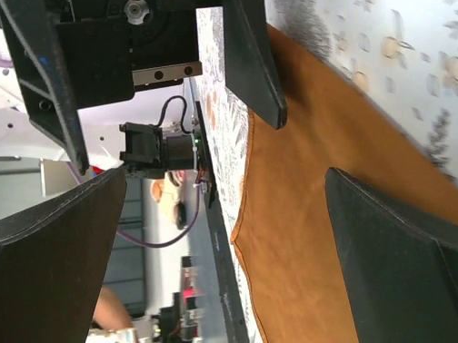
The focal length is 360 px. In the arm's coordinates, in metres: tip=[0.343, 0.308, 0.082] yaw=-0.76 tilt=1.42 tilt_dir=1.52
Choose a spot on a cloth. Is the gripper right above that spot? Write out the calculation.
Cloth: at (334, 130)
Spot straight below the gripper: (357, 170)
Gap right in the picture ≈ -0.014 m
Gap up in the picture ≈ 0.018 m
Picture right, in the arm's axes = (cos(yaw), sin(yaw)) = (cos(-0.76), sin(-0.76)) = (0.725, -0.689)
Picture up, in the arm's axes = (-sin(yaw), cos(yaw)) = (0.689, 0.725)
Move = gap right · picture right + gap up · picture up = -0.014 · (0.725, -0.689) + 0.018 · (0.689, 0.725) = (0.002, 0.023) m
Target = tip + move = (0.343, 0.308) + (0.002, 0.023) = (0.345, 0.331) m
Length of the move = √(0.002² + 0.023²) = 0.023 m
Lined up (within 0.02 m)? 0.023 ≥ 0.02, so no
